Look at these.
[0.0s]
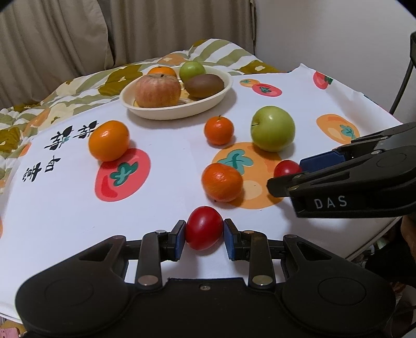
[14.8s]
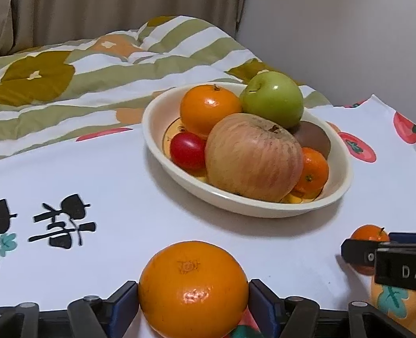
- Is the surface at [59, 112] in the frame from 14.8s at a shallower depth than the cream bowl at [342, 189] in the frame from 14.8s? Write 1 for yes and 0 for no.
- 0
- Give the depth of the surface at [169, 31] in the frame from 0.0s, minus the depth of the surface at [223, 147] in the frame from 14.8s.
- 83.6 centimetres
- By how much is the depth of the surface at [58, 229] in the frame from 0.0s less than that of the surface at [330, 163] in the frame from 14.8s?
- 10.5 centimetres
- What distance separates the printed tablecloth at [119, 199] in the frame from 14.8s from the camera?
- 22.4 centimetres
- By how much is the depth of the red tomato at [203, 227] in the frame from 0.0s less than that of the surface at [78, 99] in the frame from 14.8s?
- 53.9 centimetres
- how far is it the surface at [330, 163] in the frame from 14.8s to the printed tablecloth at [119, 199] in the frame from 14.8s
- 20.5 centimetres
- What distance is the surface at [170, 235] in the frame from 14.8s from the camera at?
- 20.5 centimetres
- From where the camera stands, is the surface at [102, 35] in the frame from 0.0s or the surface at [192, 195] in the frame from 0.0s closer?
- the surface at [192, 195] in the frame from 0.0s
